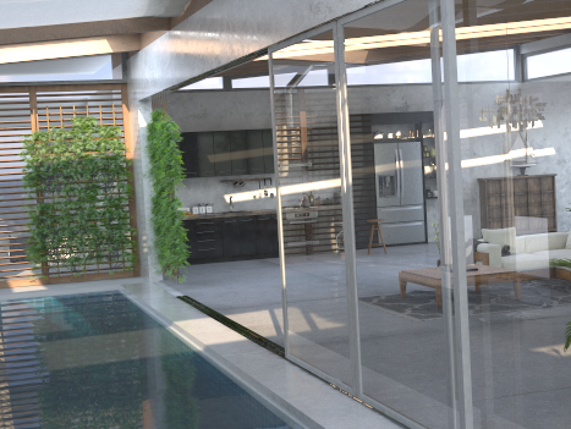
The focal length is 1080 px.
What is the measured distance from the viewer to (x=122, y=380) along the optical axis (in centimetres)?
939

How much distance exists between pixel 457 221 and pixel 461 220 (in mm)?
23

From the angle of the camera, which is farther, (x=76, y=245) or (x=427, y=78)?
(x=76, y=245)

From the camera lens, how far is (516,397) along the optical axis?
5.64 metres

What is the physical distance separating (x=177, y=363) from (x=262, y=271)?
7086 millimetres

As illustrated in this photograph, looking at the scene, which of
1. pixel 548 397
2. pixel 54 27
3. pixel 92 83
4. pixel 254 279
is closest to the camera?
pixel 548 397

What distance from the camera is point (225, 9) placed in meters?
10.8

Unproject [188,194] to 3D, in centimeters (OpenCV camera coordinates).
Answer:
(-171, -35, 1941)

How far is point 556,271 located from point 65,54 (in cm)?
1173

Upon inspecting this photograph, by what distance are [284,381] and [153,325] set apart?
163 inches

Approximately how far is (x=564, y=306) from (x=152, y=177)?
465 inches

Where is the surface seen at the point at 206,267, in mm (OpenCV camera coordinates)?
(-1331, 888, 18384)

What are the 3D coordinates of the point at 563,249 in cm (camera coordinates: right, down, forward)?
(132, 17, 509)

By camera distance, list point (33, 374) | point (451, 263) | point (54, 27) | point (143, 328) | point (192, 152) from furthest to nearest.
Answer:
point (192, 152), point (54, 27), point (143, 328), point (33, 374), point (451, 263)

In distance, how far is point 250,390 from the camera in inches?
341

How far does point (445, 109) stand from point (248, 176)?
13.8m

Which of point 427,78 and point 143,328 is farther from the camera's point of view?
point 143,328

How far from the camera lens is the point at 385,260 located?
7.11 m

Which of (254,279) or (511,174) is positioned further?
(254,279)

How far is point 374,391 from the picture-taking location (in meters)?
7.48

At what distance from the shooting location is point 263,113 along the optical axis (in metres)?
19.7

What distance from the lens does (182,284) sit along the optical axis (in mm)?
16007

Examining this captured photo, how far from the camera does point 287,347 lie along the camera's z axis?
9514 mm
